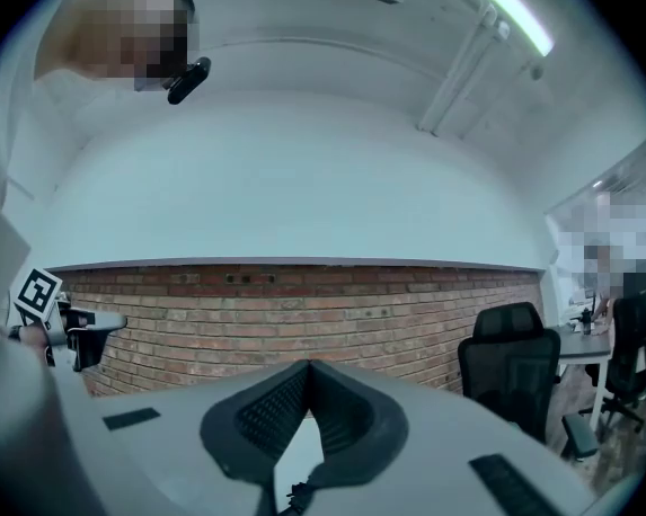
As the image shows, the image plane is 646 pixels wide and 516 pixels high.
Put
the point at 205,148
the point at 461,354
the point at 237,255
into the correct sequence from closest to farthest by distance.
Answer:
the point at 237,255 < the point at 461,354 < the point at 205,148

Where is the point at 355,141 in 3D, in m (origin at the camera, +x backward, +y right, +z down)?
(-0.969, 0.210, -0.738)

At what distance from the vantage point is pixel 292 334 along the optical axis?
0.66 metres

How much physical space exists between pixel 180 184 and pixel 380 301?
1147 millimetres

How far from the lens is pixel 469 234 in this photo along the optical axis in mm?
880

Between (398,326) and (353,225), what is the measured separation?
52.0 centimetres

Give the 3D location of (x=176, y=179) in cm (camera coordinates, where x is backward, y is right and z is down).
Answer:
(-67.2, -74.5, -42.0)

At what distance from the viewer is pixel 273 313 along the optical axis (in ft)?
2.23

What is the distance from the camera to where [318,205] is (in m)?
0.74

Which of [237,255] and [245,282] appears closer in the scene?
[237,255]

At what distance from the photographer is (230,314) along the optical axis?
0.65 meters

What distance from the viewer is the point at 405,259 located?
28.81 inches

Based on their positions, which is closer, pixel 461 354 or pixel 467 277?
pixel 461 354

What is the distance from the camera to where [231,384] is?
2.53 inches

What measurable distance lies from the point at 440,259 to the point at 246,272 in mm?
932

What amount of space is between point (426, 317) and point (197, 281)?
3.757ft

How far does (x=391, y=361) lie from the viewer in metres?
0.68

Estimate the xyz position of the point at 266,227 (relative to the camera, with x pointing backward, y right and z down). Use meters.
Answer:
(-0.664, -0.226, -0.127)

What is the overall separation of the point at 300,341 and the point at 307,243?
0.41m

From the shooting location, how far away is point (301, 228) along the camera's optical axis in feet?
2.26

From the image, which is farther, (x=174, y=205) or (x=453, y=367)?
(x=453, y=367)

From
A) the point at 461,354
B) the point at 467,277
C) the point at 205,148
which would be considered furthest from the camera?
the point at 467,277

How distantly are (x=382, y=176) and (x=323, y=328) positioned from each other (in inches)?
33.55
